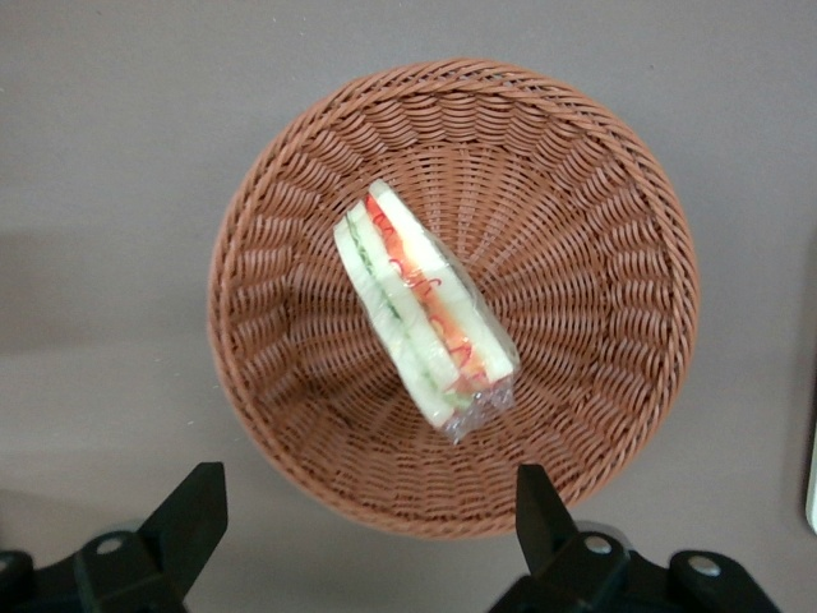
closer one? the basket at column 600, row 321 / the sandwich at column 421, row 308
The sandwich.
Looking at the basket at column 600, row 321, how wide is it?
28.7 centimetres.
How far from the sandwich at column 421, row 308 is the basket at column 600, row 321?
15.7 centimetres.
